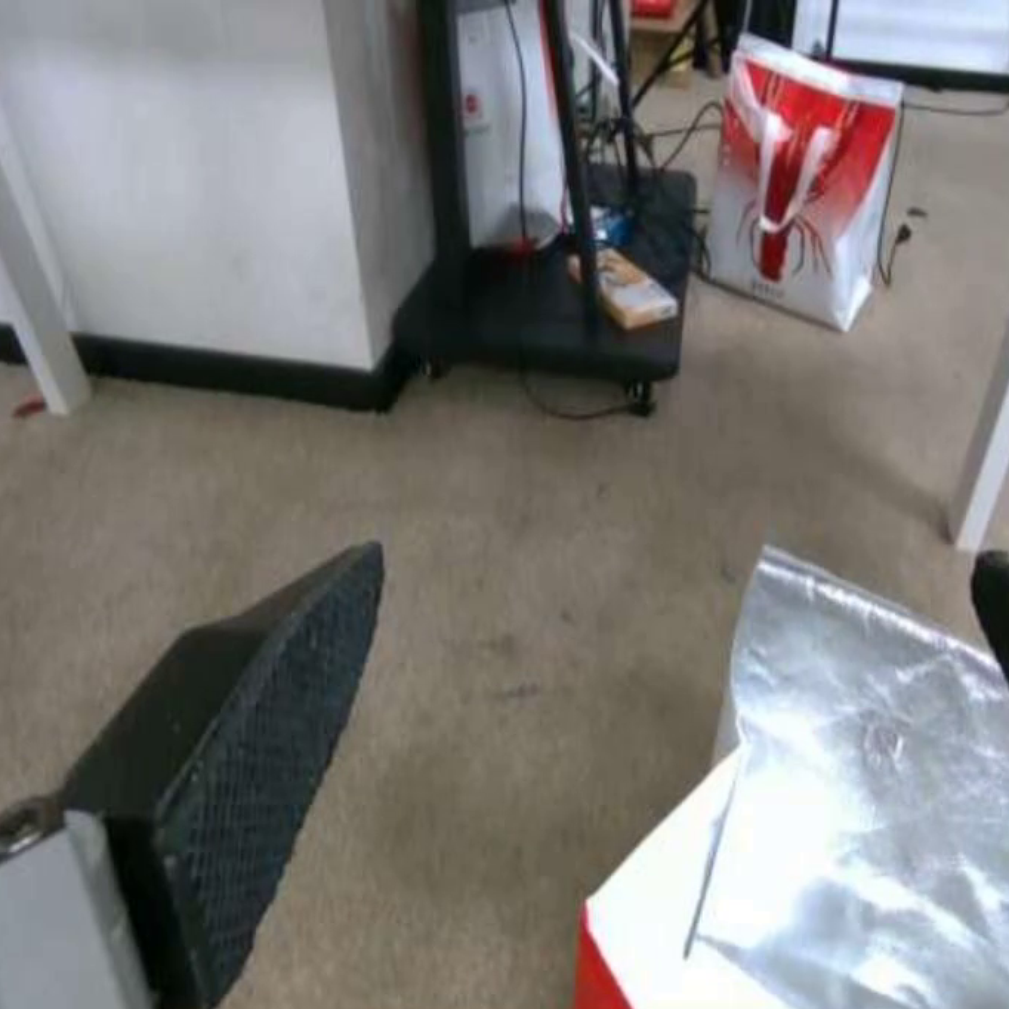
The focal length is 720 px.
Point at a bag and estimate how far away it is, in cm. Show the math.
Pixel: (811, 127)
Opposite edges: (719, 170), (886, 195)
Apparent size = sqrt((886 - 719)^2 + (195 - 170)^2) = 169 px
Actual size: about 28.4 cm
Depth = focal length * actual size / apparent size = 720 * 28.4 / 169 = 121.0 cm
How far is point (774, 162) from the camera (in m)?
1.191
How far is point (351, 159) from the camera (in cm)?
88.0
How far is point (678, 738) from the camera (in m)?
0.680
